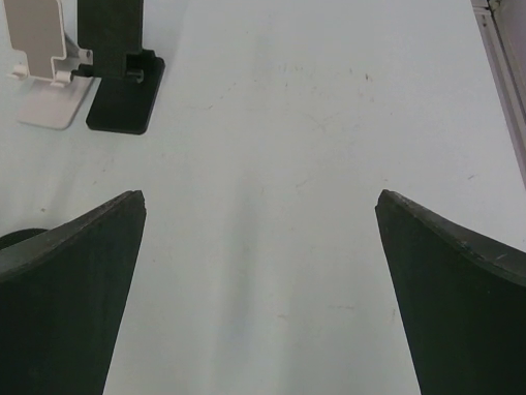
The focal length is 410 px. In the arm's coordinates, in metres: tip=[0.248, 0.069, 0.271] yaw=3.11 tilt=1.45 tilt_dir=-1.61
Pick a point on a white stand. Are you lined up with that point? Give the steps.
White stand: at (34, 14)
Going straight down, the gripper lands at: (256, 323)
Gap right in the image ≈ -0.230 m
Gap up in the image ≈ 0.275 m
Image right, in the arm's axes = (cos(yaw), sin(yaw)) = (cos(3.11), sin(3.11)) = (-1.000, 0.032)
Image up, in the arm's axes = (-sin(yaw), cos(yaw)) = (-0.032, -1.000)
Move = gap right * image right + gap up * image up = -0.230 * (-1.000, 0.032) + 0.275 * (-0.032, -1.000) = (0.221, -0.282) m
Target = tip + move = (0.248, 0.069) + (0.221, -0.282) = (0.469, -0.213) m
Distance to move = sqrt(0.221^2 + (-0.282)^2) = 0.358 m
Lined up (within 0.02 m)? 0.358 >= 0.02, so no
